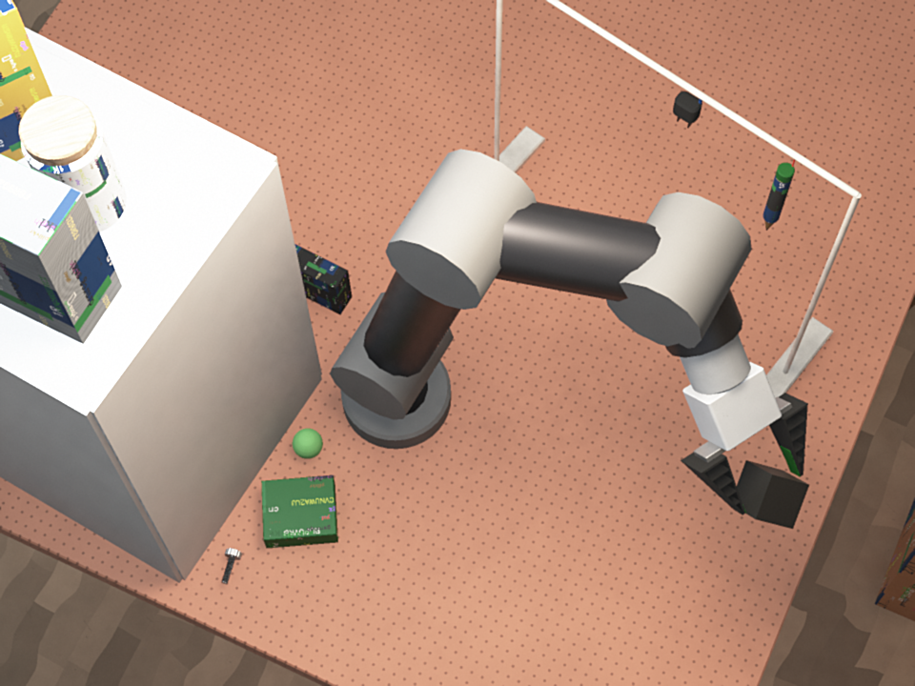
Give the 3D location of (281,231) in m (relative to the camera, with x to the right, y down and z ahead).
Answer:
(-0.170, -0.108, 1.607)

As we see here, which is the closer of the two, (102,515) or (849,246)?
(102,515)

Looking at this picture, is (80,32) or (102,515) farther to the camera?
(80,32)

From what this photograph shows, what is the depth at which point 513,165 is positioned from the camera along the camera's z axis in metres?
2.063

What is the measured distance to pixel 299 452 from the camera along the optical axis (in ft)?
6.200

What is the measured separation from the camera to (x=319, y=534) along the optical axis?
1.842 meters

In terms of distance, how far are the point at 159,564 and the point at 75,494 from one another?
0.138 meters

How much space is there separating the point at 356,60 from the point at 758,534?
0.796 m

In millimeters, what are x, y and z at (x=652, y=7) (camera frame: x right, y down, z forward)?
(255, -440, 2177)

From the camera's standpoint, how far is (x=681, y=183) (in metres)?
2.063

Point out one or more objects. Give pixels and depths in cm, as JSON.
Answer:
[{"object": "marker", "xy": [778, 193], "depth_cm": 163.2}]

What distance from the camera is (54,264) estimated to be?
1.322 m

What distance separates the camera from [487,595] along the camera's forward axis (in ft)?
6.045

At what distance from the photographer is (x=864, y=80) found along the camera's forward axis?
6.970 ft

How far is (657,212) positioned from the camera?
59.26 inches

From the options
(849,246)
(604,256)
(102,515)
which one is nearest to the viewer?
(604,256)

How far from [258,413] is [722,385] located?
54.0cm

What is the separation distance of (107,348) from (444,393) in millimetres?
554
